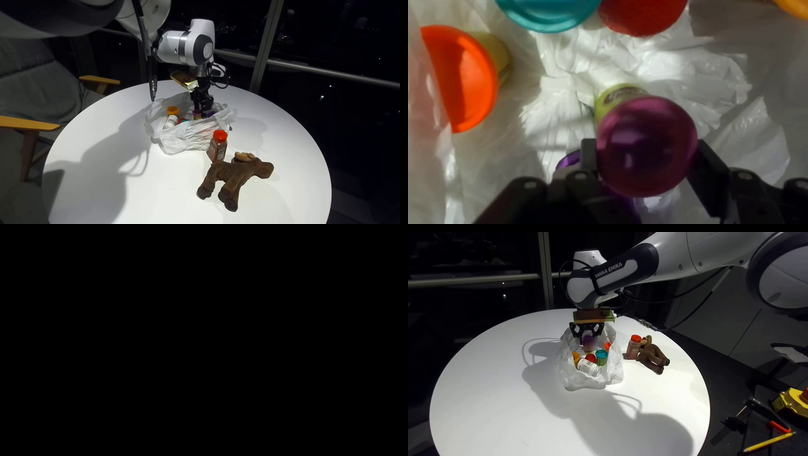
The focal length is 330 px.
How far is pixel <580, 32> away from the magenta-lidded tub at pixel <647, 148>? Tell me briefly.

About 0.081 meters, straight-line.

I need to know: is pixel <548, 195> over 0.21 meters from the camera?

no

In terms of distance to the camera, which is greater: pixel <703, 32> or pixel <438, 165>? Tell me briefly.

Pixel <703, 32>, by depth.

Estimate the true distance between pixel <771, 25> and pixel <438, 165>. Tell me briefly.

0.187 meters or so.

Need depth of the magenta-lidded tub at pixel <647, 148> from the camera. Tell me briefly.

0.149 meters, roughly.

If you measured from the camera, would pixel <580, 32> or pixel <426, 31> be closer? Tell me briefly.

Pixel <426, 31> is the nearer one.

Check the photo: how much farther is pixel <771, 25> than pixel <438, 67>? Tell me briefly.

Depth difference is 0.048 meters.

